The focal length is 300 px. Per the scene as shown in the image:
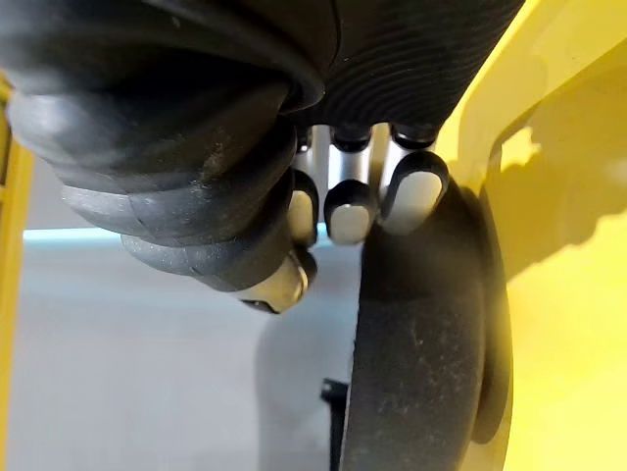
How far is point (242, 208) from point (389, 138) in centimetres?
6.5

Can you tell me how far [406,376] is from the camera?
4.70 inches

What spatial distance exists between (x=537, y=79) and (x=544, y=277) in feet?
0.33

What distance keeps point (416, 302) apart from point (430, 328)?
1.2 cm

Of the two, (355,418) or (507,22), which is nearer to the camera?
(507,22)

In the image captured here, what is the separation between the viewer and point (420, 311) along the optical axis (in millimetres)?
123

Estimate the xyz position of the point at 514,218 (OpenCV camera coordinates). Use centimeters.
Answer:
(11.1, -1.5, 15.5)

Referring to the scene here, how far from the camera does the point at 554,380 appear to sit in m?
0.13

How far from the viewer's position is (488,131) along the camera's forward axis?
0.582ft

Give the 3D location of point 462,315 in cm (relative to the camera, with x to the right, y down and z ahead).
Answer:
(6.7, 2.9, 12.6)

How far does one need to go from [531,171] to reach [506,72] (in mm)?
65

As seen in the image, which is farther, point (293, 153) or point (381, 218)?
point (381, 218)

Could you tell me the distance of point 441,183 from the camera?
103 mm

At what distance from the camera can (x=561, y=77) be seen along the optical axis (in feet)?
0.45

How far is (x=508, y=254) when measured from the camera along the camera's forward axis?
156 mm

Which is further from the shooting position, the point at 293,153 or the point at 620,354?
the point at 620,354

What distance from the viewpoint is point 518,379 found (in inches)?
5.77

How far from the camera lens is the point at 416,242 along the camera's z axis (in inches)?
5.14

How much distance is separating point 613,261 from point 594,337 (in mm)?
32

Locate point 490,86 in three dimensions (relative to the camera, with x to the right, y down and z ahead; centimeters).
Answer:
(11.3, -9.8, 17.9)

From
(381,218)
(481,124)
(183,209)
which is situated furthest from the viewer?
(481,124)

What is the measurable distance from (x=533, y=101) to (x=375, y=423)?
175mm

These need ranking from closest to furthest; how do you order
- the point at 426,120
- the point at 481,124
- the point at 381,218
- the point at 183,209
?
the point at 183,209, the point at 426,120, the point at 381,218, the point at 481,124
